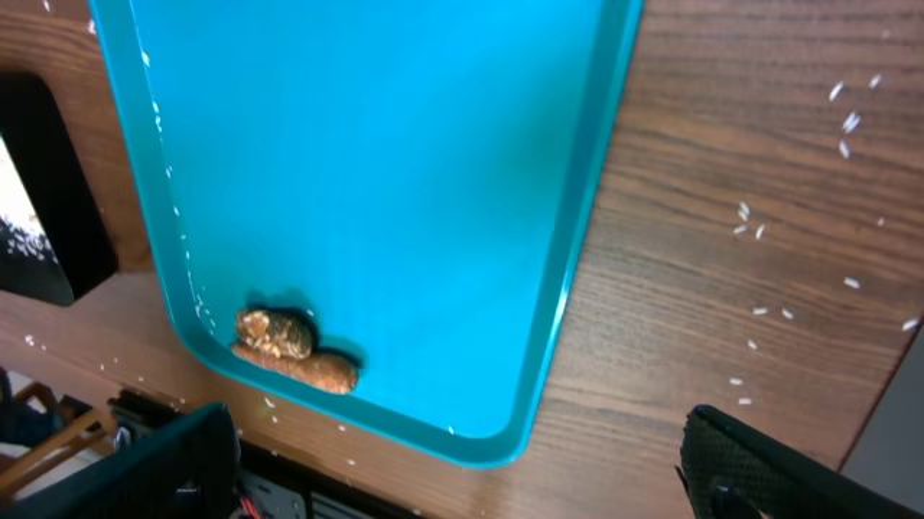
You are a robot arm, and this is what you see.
> How much more forward travel do the fingers need to be level with the black tray at pixel x=42, y=188?
25.4 cm
> is the gripper right of the black tray at pixel x=42, y=188
Write 1 for yes and 0 for no.
1
